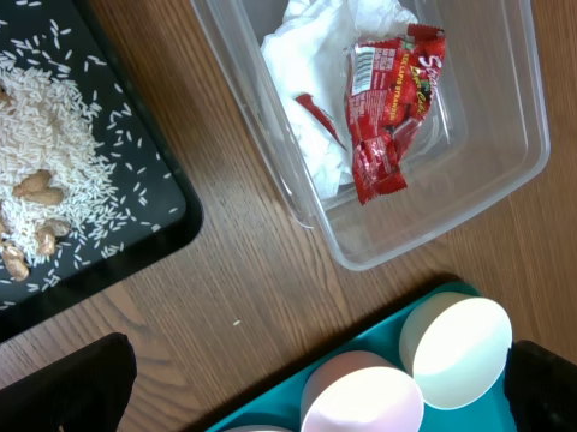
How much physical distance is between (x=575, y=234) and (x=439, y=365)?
0.821 feet

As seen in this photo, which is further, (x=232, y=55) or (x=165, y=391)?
(x=165, y=391)

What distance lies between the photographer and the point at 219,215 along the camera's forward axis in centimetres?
32.1

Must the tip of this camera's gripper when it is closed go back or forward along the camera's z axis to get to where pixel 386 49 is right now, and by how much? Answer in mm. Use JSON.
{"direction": "forward", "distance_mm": 162}

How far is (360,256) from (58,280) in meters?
0.220

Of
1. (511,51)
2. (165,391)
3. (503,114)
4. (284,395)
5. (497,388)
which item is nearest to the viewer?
(511,51)

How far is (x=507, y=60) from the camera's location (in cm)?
27.0

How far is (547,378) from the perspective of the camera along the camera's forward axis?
0.075 m

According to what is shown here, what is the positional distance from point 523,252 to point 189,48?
0.403 m

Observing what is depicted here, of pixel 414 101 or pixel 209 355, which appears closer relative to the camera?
pixel 414 101

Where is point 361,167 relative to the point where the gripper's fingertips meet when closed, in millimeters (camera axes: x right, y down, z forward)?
(51, -73, 212)

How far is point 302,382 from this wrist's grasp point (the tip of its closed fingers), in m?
0.301

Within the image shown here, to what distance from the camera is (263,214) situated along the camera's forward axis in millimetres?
332

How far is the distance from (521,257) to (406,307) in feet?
0.542

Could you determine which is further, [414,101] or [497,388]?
[497,388]

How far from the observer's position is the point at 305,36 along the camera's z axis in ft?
0.875

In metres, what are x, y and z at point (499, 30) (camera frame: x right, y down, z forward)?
(0.150, -0.133, 0.265)

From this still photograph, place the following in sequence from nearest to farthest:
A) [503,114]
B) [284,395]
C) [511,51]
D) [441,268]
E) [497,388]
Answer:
[511,51] → [503,114] → [284,395] → [441,268] → [497,388]

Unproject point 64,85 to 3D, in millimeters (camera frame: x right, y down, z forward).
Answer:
(-148, -87, 270)

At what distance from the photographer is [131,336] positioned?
324mm

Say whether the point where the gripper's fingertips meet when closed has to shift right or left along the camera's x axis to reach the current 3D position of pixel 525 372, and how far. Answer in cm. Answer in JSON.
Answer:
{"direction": "right", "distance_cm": 4.6}

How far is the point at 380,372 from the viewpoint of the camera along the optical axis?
0.332m

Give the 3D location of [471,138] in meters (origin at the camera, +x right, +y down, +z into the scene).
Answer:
(0.169, -0.072, 0.347)

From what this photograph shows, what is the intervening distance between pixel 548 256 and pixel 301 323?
0.313 meters

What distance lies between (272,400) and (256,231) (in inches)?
6.43

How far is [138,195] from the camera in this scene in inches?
11.78

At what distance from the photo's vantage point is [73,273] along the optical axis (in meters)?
0.300
